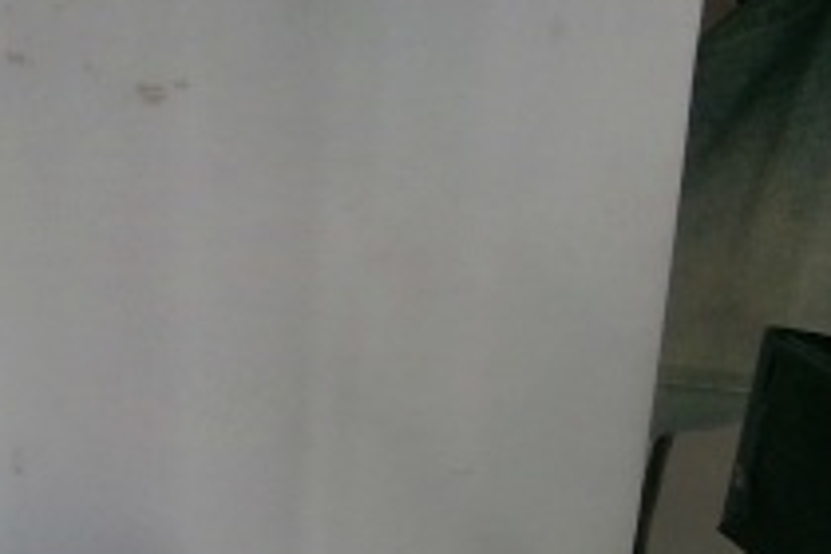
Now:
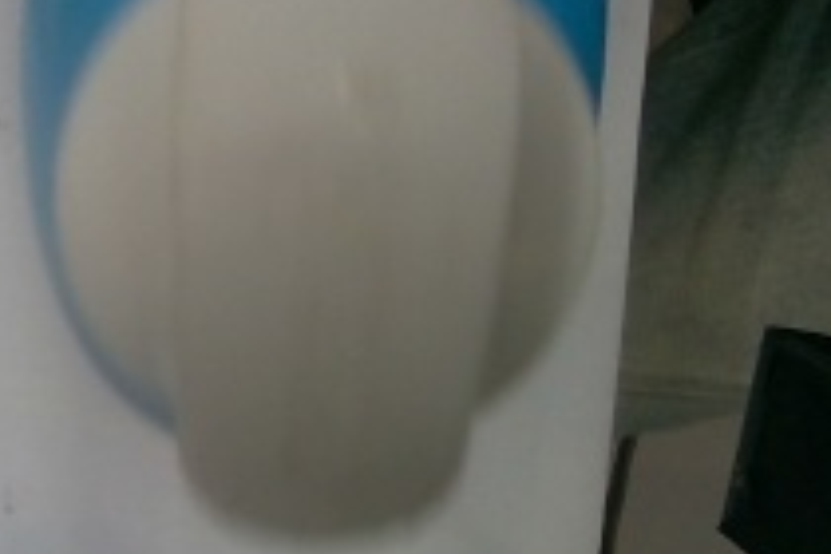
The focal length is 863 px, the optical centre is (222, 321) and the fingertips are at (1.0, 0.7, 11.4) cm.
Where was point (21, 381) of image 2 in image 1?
[35, 335]
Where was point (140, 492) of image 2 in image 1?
[155, 456]
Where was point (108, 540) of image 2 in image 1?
[121, 505]
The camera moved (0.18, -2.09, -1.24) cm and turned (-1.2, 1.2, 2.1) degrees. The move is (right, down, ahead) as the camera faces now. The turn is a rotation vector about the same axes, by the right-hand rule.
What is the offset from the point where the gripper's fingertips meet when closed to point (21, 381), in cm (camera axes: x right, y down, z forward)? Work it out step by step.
Same point in image 1: (35, 335)
Lens distortion: small
Without the rotation = (35, 335) rotated by (1.2, -1.2, -2.1) degrees = (16, 324)
Shift in y = 324 - 381 = -57 px
Pixels from centre = 324 - 321 = 3 px
Depth = (focal length × move down - pixels from centre × move ahead) / shift = (863 × (-2.09) - 3 × (-1.24)) / (-57) = (-1803.67 - (-3.72)) / (-57) = -1799.95 / (-57) = 31.6 cm
Right of the camera = (x - centre x) × depth / focal length = (21 - 222) × 31.6 / 863 = -7.4 cm
Down from the camera = (y - centre y) × depth / focal length = (381 - 321) × 31.6 / 863 = 2.2 cm
From the fingertips = (right, down, depth) - fingertips = (-7.4, 2.2, 31.6) - (1.0, 0.7, 11.4) = (-8.4, 1.5, 20.2) cm
Would the fingertips close on that exact spot? no
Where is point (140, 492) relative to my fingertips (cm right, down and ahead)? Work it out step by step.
Same point in image 1: (155, 456)
Lens distortion: small
Without the rotation = (155, 456) rotated by (1.2, -1.2, -2.1) degrees = (142, 440)
Shift in y = 440 - 492 = -52 px
Pixels from centre = 440 - 321 = 119 px
Depth = (focal length × move down - pixels from centre × move ahead) / shift = (863 × (-2.09) - 119 × (-1.24)) / (-52) = (-1803.67 - (-147.56)) / (-52) = -1656.11 / (-52) = 31.8 cm
Right of the camera = (x - centre x) × depth / focal length = (140 - 222) × 31.8 / 863 = -3.0 cm
Down from the camera = (y - centre y) × depth / focal length = (492 - 321) × 31.8 / 863 = 6.3 cm
From the fingertips = (right, down, depth) - fingertips = (-3.0, 6.3, 31.8) - (1.0, 0.7, 11.4) = (-4.0, 5.6, 20.4) cm
Would the fingertips close on that exact spot? no
